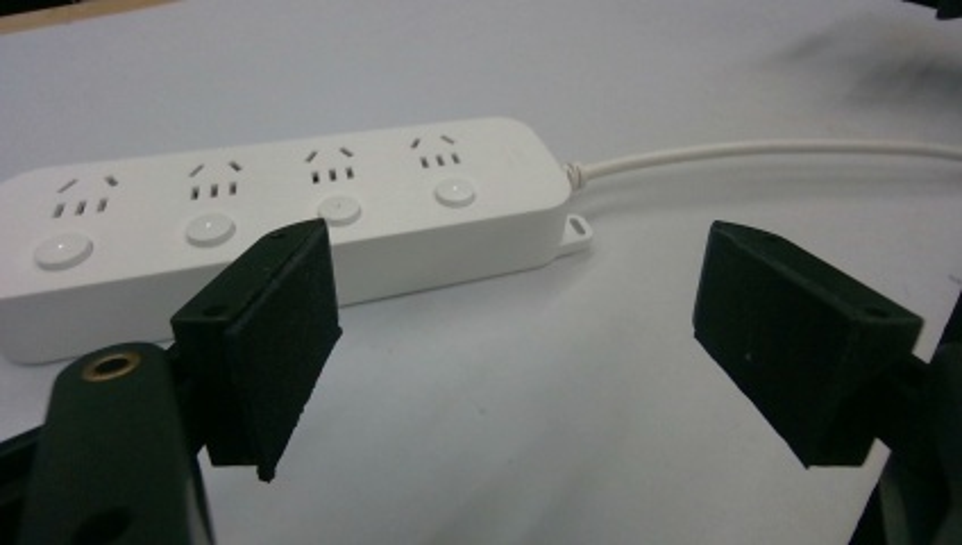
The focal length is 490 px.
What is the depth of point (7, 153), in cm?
24.1
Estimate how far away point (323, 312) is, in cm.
9.9
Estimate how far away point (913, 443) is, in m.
0.064
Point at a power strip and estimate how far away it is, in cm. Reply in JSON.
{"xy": [439, 198], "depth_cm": 18.1}
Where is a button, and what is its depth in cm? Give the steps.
Location: (64, 250)
Opposite edges: (35, 252), (91, 252)
Apparent span = 91 - 35 = 56 px
Actual span ≈ 1.6 cm
Depth = focal length * actual span / apparent span = 490 * 1.6 / 56 = 14.0 cm
